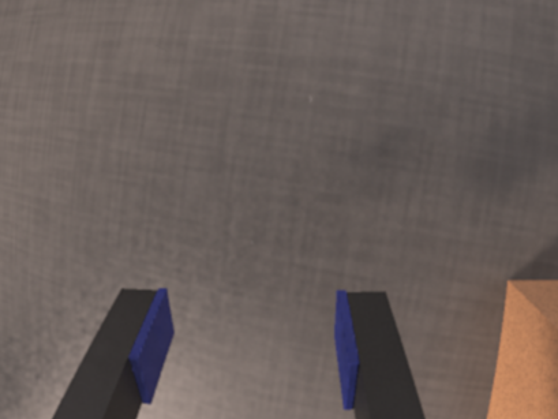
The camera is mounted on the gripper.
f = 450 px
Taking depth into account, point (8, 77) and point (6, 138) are 1.2 inches apart.
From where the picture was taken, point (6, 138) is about 7.6 inches away.
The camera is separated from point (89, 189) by 7.2 inches.
